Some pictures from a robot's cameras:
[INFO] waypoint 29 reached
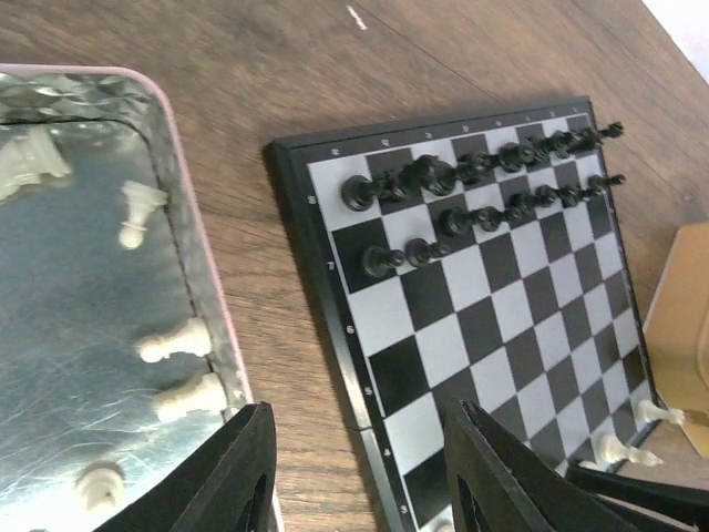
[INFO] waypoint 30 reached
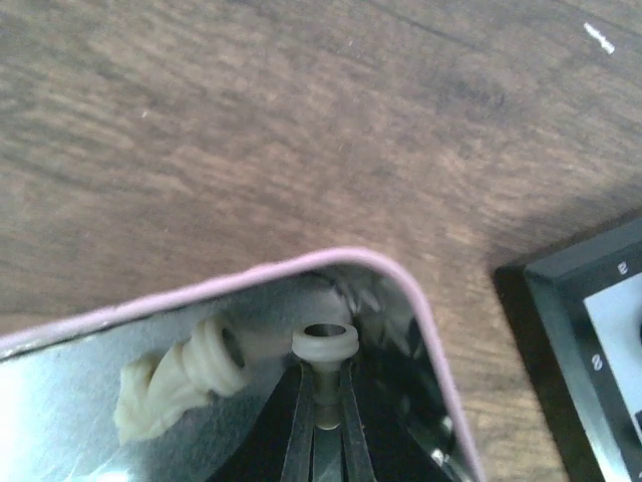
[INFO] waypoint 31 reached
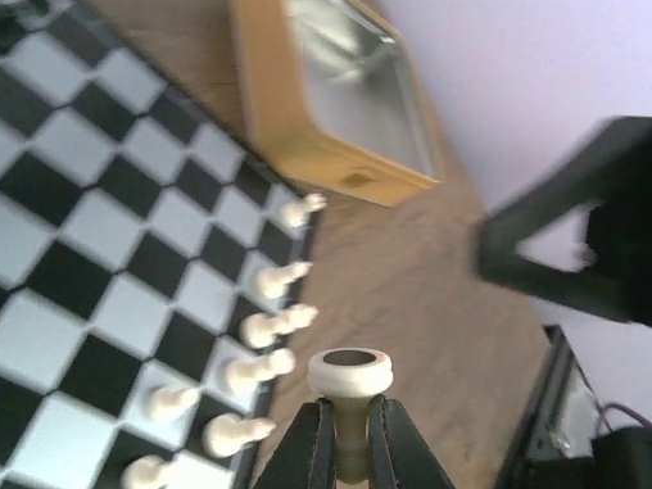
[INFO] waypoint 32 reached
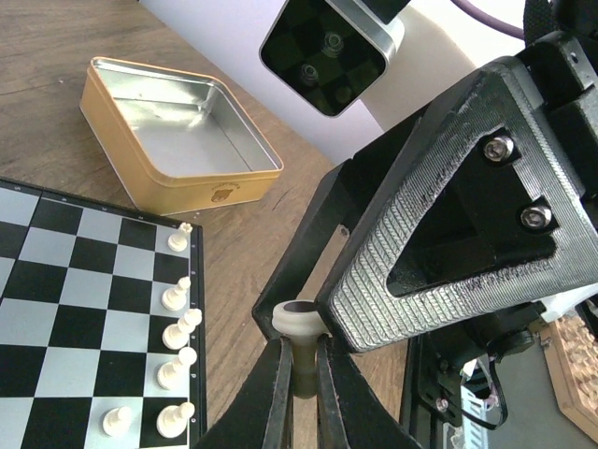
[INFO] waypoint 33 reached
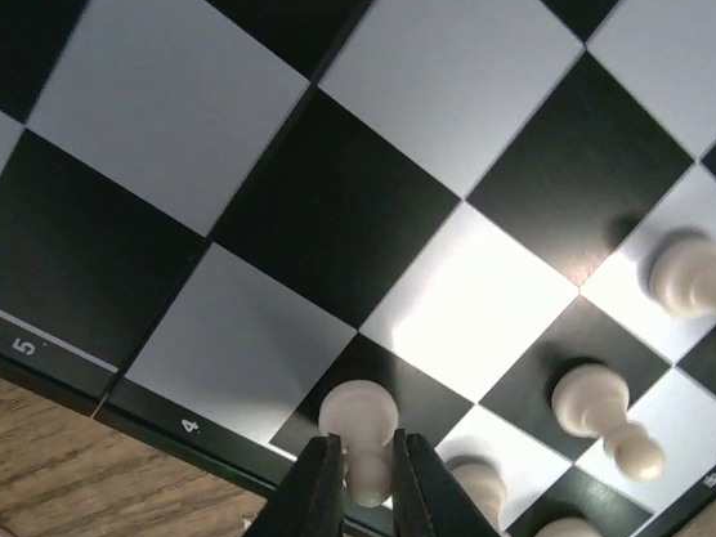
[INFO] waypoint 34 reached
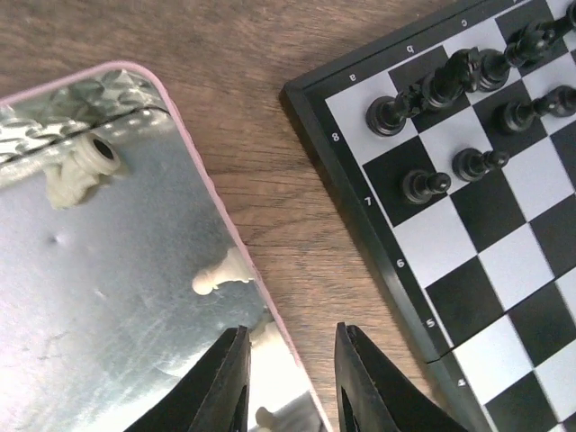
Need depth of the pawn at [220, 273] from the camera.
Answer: 15.0 centimetres.
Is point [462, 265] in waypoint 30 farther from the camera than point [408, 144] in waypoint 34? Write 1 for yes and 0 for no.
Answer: 0
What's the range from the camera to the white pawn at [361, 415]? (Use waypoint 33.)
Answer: 9.7 centimetres.
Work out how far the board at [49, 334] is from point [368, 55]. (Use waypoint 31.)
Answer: 44.2 centimetres.
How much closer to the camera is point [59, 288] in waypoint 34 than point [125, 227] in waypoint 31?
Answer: 11.3 centimetres.
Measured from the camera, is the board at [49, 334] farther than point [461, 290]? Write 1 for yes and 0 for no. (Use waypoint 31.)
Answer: 0
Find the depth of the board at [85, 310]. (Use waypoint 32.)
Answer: 26.6 centimetres.
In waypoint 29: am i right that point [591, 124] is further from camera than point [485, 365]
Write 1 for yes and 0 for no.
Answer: 1
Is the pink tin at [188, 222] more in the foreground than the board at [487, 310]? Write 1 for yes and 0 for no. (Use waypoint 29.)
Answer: 1
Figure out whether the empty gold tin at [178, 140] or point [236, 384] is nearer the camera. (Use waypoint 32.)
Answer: Point [236, 384].
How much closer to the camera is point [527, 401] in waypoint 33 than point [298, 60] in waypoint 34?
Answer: 6.1 centimetres.
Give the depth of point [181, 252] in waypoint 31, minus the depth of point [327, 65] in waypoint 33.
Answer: 19.9 centimetres.
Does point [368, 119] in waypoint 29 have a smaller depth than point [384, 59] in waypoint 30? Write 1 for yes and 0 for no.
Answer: 0
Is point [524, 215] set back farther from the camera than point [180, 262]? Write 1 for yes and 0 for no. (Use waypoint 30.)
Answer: 1
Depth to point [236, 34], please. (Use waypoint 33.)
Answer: 7.7 centimetres.
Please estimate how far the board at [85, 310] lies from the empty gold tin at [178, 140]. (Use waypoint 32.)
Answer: 27.0 centimetres.
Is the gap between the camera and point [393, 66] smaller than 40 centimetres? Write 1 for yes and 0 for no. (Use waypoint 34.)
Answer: 1
